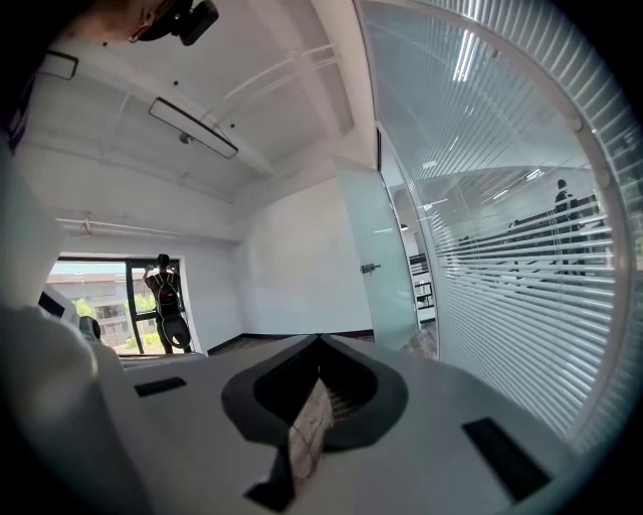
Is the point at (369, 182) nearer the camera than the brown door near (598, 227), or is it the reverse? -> Not found
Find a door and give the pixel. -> (378, 261)
